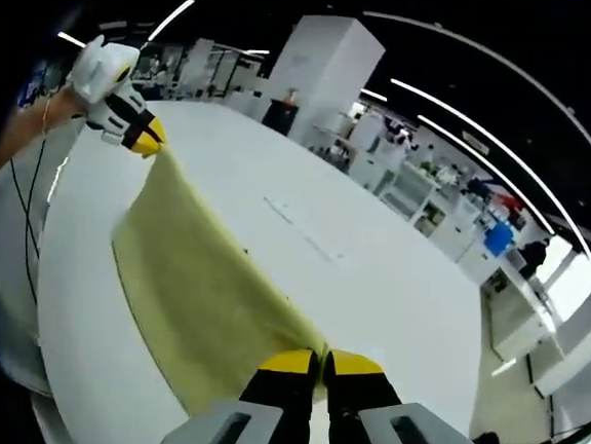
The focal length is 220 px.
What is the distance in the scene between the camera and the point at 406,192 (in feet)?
6.602

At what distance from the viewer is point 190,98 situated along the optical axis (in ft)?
15.015

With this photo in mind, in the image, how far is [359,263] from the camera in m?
0.486

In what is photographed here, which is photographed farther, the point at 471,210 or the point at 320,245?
the point at 471,210

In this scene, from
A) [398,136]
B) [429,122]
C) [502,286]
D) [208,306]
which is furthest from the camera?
[429,122]

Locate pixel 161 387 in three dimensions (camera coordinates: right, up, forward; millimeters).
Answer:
(-157, -173, 154)

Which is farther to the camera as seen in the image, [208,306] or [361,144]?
[361,144]

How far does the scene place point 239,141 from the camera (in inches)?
35.96

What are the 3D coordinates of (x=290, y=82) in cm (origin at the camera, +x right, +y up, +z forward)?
(-11.6, 201.1, 267.3)

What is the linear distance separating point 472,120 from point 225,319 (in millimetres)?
5312

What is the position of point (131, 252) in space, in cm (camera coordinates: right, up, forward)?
(-21.3, -3.0, 22.1)

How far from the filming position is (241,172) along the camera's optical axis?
2.152 feet

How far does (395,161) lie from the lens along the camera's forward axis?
2168mm

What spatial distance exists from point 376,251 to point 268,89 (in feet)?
10.698

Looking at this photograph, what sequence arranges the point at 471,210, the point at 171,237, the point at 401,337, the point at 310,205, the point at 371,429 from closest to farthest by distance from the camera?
the point at 371,429
the point at 171,237
the point at 401,337
the point at 310,205
the point at 471,210

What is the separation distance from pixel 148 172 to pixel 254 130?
2.777ft

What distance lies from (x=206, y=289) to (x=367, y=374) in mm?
123

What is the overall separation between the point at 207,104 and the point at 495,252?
3110 millimetres

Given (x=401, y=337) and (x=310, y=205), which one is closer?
(x=401, y=337)

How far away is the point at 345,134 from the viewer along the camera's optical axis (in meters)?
2.559

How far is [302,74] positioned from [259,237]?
2.990 metres

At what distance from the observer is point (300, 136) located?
2.908 metres

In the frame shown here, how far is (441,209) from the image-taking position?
1.811m
